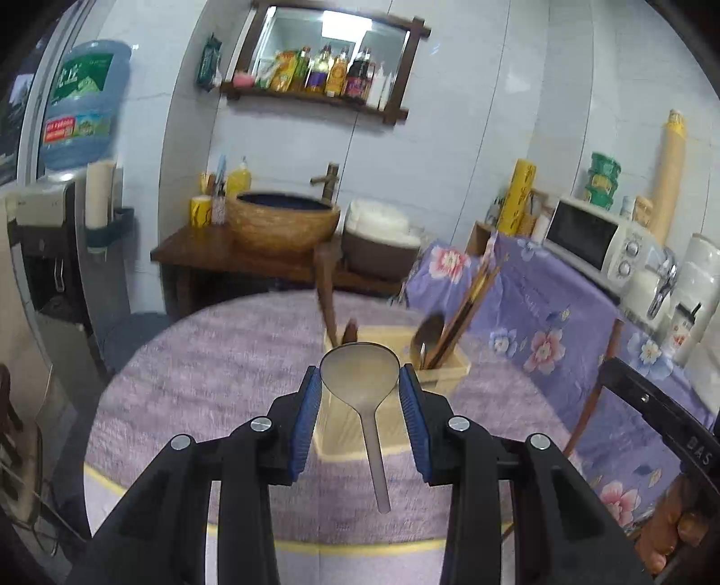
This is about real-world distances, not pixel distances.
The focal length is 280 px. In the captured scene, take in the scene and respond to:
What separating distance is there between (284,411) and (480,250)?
53.53 inches

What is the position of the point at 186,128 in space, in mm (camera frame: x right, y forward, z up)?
(-591, 659, 588)

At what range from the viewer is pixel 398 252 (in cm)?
76.3

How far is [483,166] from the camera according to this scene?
3.740 feet

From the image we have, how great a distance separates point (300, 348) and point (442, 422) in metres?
0.413

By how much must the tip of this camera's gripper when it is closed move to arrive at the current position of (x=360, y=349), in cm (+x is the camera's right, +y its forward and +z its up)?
(0.0, 1.0, 1.1)

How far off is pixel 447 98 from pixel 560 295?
96.1 cm

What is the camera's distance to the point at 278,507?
22.6cm

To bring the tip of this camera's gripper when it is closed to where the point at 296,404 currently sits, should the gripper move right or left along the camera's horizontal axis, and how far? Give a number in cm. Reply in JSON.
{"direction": "left", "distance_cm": 2.3}

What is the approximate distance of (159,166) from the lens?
1.930ft

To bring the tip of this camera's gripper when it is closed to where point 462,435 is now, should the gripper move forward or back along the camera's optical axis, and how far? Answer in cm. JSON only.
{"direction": "back", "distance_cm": 6.2}

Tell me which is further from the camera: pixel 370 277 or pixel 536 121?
pixel 536 121

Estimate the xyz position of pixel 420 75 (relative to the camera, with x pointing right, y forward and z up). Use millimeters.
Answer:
(260, 887, 992)

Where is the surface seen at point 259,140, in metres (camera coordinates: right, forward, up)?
(-0.418, 0.948, 0.672)

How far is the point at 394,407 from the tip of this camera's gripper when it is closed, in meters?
0.152

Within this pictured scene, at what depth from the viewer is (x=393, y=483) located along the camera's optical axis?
28.3cm

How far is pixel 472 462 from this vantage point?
5.8 cm

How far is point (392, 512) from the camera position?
247mm

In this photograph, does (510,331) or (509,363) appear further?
(510,331)

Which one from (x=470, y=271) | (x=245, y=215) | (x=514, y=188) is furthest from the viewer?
(x=514, y=188)

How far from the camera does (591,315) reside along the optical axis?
61.4cm

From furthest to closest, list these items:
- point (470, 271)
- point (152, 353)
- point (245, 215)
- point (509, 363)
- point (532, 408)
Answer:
point (470, 271) > point (245, 215) > point (509, 363) > point (532, 408) > point (152, 353)

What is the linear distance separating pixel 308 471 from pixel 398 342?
0.188m

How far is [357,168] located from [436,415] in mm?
1173

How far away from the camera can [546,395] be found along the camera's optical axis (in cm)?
67.5

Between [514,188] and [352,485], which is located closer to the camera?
[352,485]

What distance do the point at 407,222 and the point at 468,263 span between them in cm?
25.2
